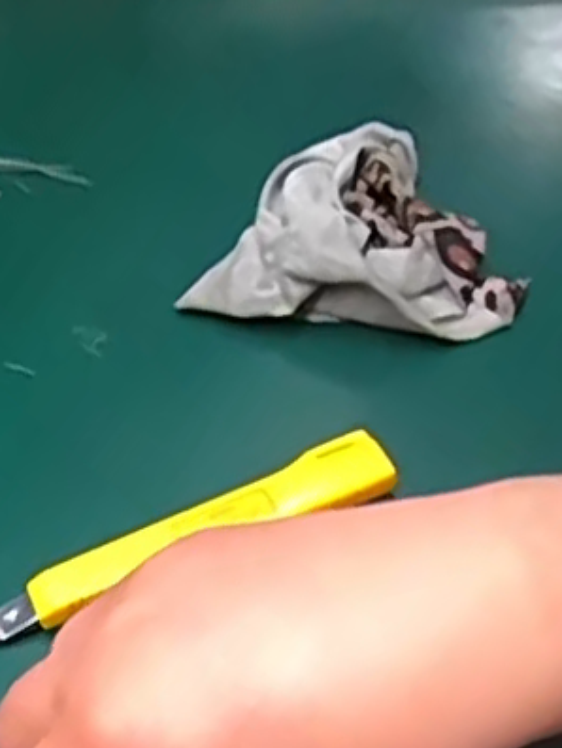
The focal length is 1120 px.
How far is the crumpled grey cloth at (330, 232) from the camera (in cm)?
40.7
